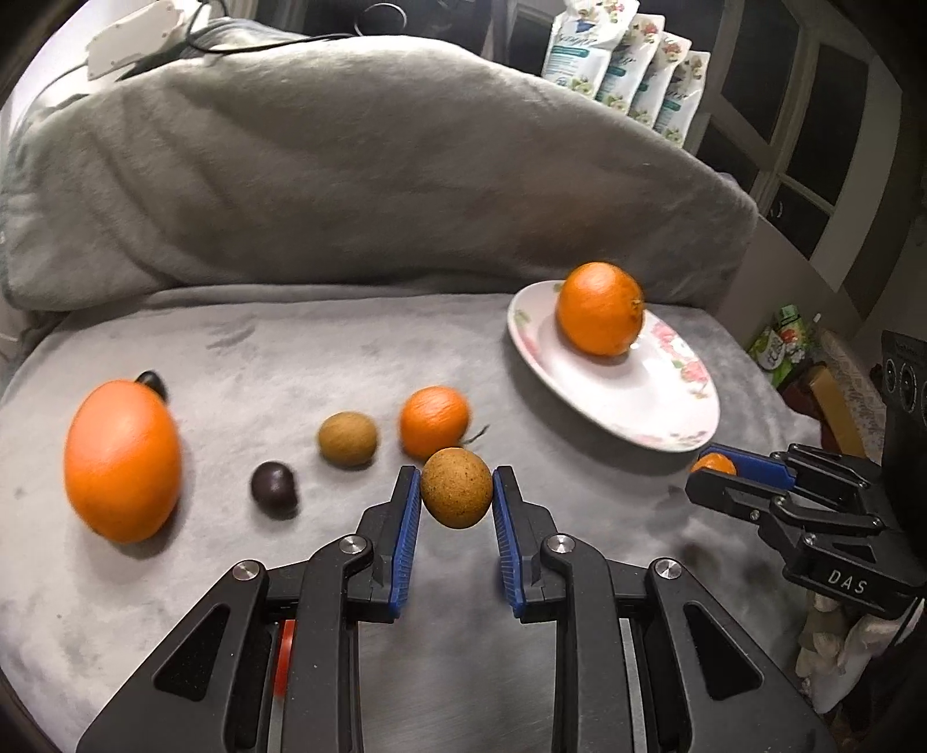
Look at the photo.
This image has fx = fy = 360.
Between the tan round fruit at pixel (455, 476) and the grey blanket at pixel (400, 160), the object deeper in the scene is the grey blanket.
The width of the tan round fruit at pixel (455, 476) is 2.3 centimetres.
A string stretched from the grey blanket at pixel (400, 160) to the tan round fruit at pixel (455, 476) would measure 19.7 centimetres.
